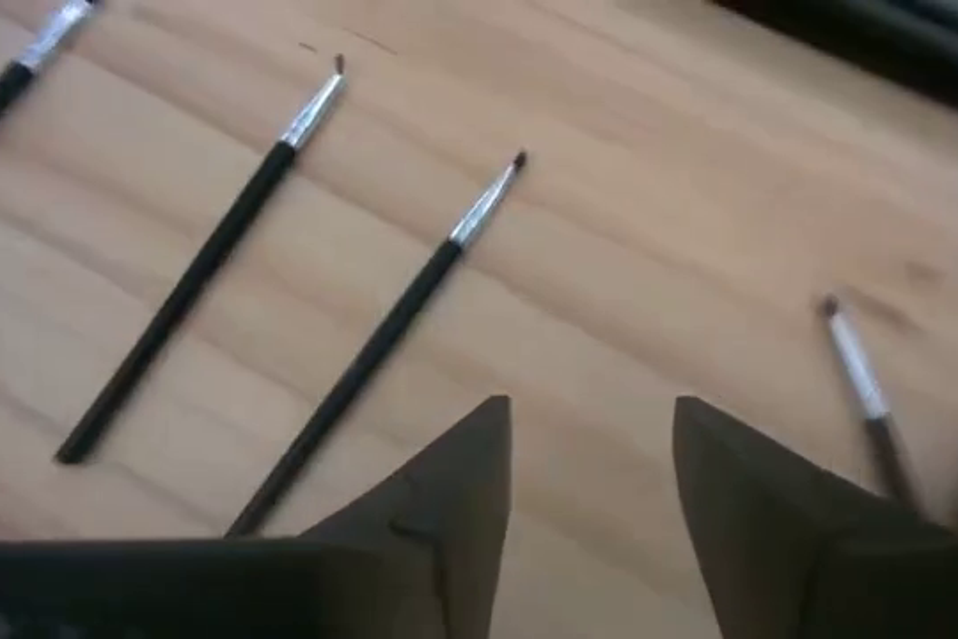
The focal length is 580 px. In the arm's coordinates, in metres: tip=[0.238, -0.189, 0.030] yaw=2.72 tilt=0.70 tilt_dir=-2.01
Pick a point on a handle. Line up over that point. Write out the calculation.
Handle: at (355, 378)
Going straight down, the gripper lands at: (581, 451)
Gap right in the picture ~ -0.060 m
Gap up in the picture ~ 0.018 m
Picture right, in the arm's axes = (cos(yaw), sin(yaw)) = (cos(2.72), sin(2.72)) = (-0.912, 0.409)
Picture up, in the arm's axes = (-sin(yaw), cos(yaw)) = (-0.409, -0.912)
Move = gap right * picture right + gap up * picture up = -0.060 * (-0.912, 0.409) + 0.018 * (-0.409, -0.912) = (0.047, -0.041) m
Goal = tip + move = (0.238, -0.189) + (0.047, -0.041) = (0.285, -0.230) m
Distance to move = sqrt(0.047**2 + (-0.041)**2) = 0.062 m
Lined up already (within 0.02 m)? 0.062 >= 0.02, so no
